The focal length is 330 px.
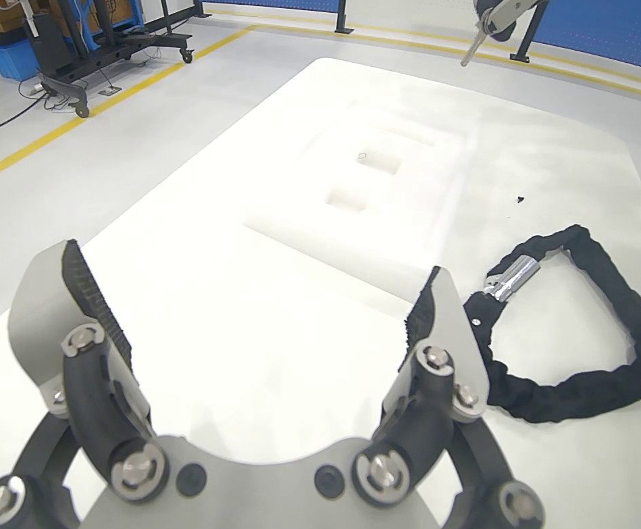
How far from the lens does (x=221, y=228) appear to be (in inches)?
13.68

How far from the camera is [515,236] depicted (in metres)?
0.41

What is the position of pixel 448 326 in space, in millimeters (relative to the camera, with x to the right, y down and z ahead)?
(36, 18, 99)

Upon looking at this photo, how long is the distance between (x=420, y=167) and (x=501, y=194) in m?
0.13

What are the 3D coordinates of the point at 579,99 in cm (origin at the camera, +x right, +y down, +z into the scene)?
(168.8, -107.3, 224.1)

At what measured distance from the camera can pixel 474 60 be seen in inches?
100.20

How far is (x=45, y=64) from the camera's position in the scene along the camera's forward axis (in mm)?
1516

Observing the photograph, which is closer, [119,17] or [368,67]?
[368,67]

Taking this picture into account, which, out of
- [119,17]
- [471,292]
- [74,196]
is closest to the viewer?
[471,292]

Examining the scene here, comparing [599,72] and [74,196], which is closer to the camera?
[74,196]

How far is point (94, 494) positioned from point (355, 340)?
8.64 inches

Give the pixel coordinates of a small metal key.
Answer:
(471, 49)

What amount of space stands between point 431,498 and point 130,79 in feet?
8.68

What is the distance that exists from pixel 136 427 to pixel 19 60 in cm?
310.9

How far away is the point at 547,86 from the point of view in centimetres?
232.2

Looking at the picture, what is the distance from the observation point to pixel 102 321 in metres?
0.09

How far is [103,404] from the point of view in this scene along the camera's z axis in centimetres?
6.5

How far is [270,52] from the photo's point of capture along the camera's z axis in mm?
2416
